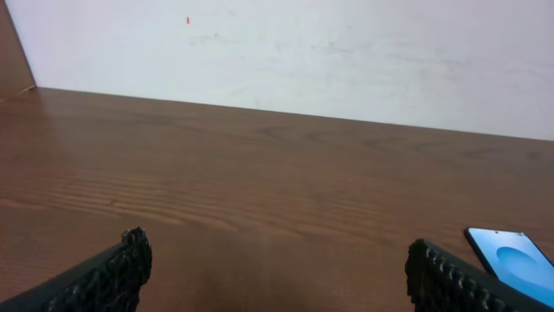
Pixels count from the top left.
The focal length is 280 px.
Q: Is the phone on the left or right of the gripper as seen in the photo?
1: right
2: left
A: 1
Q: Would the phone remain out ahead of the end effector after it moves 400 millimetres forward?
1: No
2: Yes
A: 1
